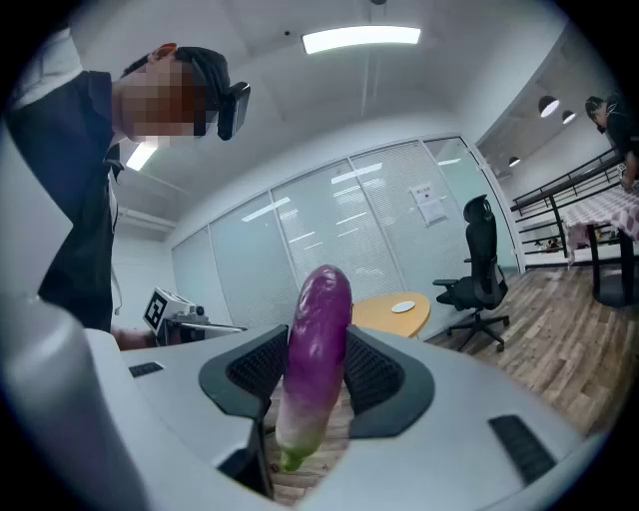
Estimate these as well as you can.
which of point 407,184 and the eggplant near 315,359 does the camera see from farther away Probably point 407,184.
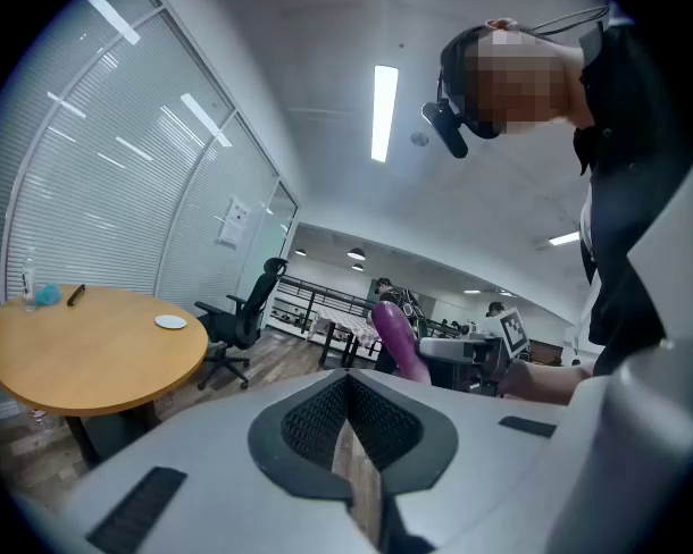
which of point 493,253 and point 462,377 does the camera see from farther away Probably point 493,253.
